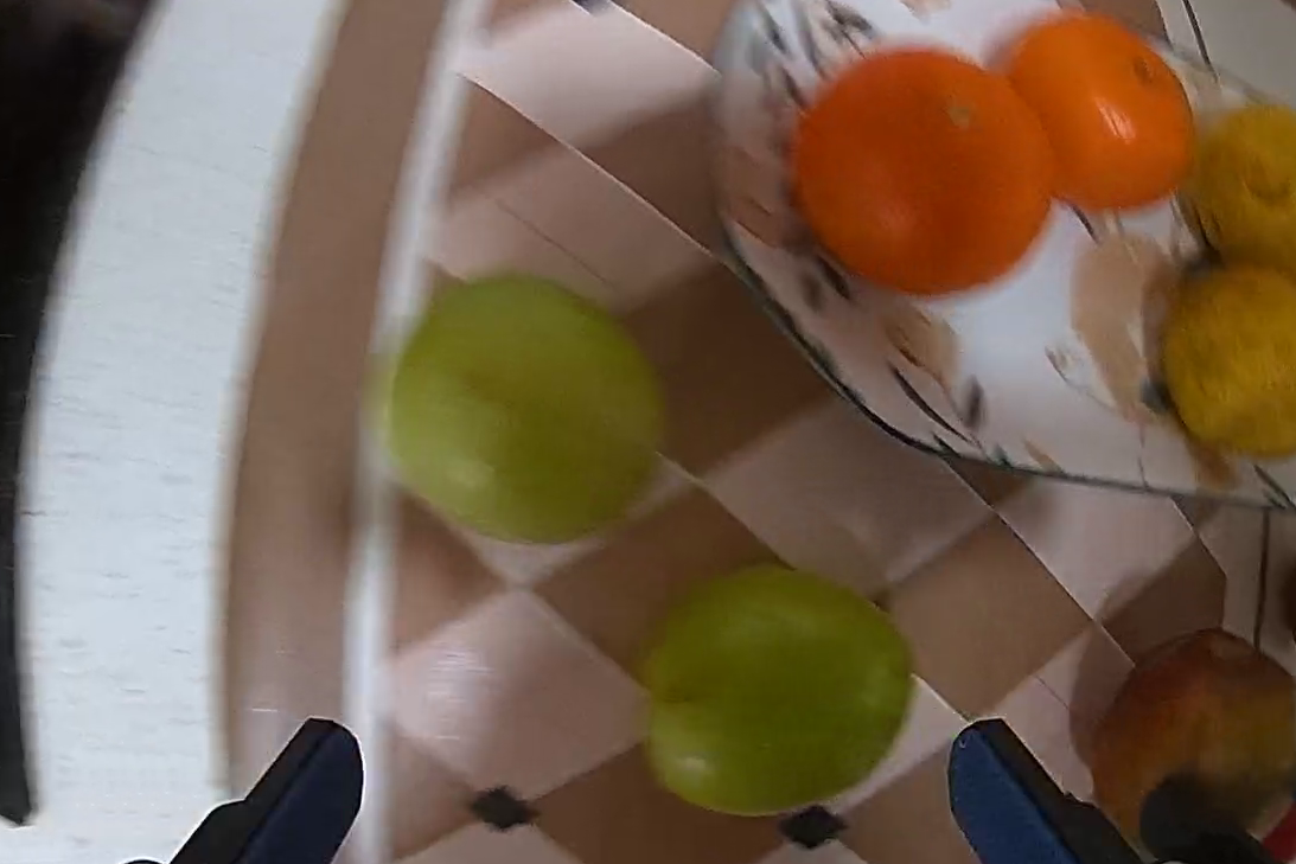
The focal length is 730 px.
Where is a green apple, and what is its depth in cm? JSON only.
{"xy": [774, 679], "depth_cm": 13.3}
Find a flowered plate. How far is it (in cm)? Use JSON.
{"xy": [1038, 369], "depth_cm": 17.6}
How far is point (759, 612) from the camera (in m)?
0.139
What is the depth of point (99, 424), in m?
0.172
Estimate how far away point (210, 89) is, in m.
0.175
